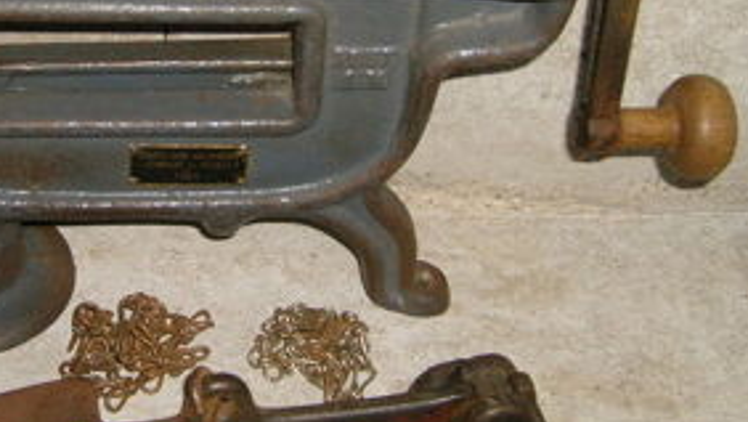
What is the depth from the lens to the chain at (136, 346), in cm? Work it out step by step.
Edge pixels: (67, 352), (210, 352)
Actual size parallel to the image plane ≈ 7.2 cm
Size in the image = 210 - 67 = 143 px
Focal length ≈ 1290 px
Depth = focal length · actual size / size in the image = 1290 · 7.2 / 143 = 65.0 cm
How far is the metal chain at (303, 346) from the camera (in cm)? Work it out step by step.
Edge pixels: (248, 352), (371, 352)
Actual size parallel to the image plane ≈ 6.3 cm
Size in the image = 371 - 248 = 123 px
Depth = focal length · actual size / size in the image = 1290 · 6.3 / 123 = 66.1 cm
